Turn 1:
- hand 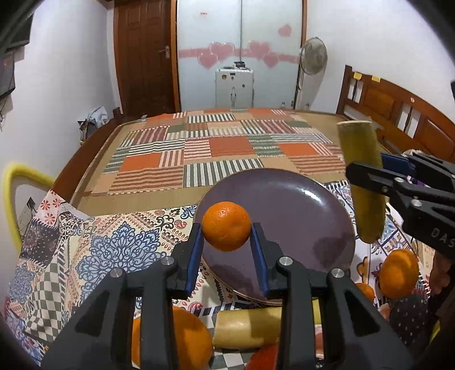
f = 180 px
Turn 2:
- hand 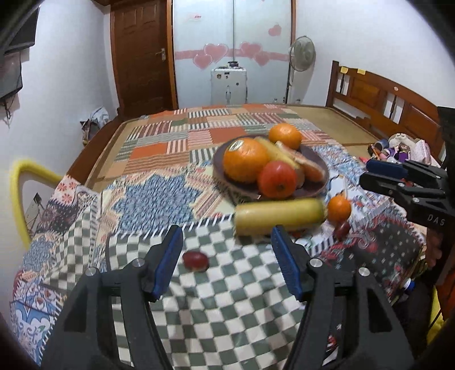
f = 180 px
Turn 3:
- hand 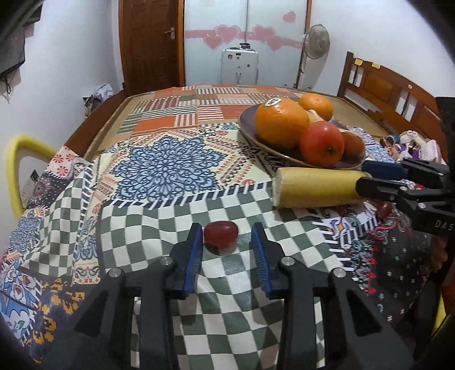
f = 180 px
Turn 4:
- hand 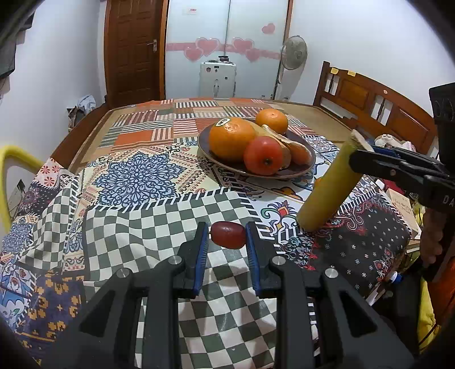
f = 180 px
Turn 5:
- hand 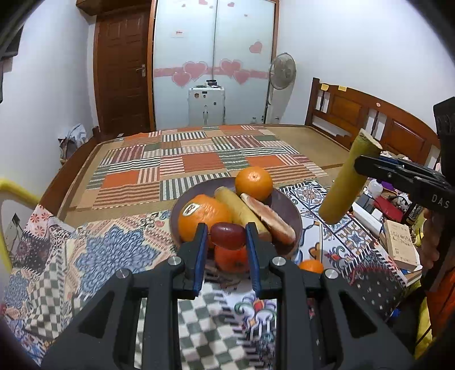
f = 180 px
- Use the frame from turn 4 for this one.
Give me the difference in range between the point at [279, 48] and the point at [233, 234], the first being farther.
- 1585 millimeters
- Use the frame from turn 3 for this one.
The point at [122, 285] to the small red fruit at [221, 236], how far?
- 74 millimeters
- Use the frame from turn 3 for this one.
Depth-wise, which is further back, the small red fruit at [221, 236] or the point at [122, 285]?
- the small red fruit at [221, 236]
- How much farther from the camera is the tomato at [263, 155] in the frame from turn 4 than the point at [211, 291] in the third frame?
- 99 millimeters
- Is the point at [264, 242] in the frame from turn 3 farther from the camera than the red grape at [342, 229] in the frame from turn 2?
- no
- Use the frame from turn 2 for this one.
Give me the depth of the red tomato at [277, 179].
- 193 millimeters
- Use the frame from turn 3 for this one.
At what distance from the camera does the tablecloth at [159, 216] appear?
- 145 millimeters
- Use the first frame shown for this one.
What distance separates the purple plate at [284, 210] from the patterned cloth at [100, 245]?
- 255 millimeters
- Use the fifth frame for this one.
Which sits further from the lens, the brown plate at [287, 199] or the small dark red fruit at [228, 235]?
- the brown plate
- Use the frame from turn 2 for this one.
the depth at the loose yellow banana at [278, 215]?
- 182 millimeters
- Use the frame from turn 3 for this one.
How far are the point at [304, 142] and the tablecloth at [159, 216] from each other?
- 154 millimeters
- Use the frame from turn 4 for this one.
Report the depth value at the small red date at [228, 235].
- 112 millimeters
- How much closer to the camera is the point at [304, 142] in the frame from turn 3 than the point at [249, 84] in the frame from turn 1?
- 1288 millimeters
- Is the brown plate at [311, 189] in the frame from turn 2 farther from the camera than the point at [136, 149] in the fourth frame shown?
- no
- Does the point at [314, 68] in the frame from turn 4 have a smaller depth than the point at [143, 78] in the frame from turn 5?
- yes
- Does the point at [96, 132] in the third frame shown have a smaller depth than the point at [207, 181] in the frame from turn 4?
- no
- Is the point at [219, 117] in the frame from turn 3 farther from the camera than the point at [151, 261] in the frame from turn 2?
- yes
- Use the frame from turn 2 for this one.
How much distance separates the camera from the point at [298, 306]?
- 127 millimeters
